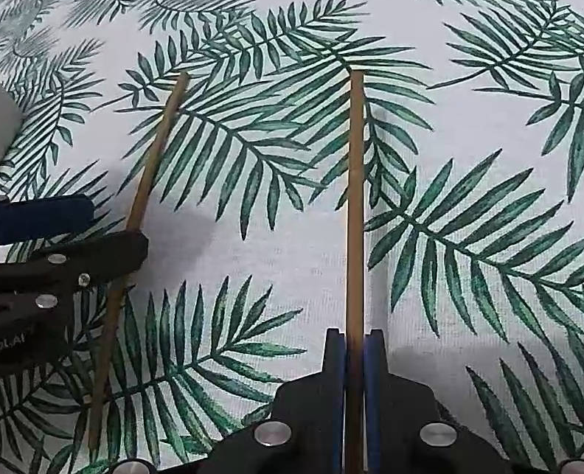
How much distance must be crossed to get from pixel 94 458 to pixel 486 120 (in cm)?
22.0

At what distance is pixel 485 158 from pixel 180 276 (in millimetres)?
137

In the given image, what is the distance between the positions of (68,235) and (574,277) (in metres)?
0.231

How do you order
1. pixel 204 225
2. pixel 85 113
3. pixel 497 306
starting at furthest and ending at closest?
pixel 85 113, pixel 204 225, pixel 497 306

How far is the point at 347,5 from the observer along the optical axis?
26.5 cm

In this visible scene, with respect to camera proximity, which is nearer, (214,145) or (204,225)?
(204,225)

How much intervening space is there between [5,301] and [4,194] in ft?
0.624

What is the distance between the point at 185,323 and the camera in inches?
6.82

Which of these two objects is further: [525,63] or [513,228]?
[525,63]

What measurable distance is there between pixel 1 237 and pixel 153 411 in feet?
0.336

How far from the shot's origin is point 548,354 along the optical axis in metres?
0.130

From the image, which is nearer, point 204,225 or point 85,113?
point 204,225

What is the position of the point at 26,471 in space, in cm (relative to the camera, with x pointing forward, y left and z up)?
(15.5, 12.0, -10.1)

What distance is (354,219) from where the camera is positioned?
160 millimetres

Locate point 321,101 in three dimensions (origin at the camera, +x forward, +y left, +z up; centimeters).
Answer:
(21.9, -1.4, 6.7)

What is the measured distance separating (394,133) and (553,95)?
0.084m

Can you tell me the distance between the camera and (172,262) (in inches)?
7.50

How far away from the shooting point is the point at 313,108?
0.715 ft

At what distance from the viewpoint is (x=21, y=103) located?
322mm

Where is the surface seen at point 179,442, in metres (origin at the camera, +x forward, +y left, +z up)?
(0.148, 0.042, -0.073)

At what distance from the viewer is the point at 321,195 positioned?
188mm

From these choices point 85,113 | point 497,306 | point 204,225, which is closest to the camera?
point 497,306

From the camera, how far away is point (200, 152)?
0.726 feet
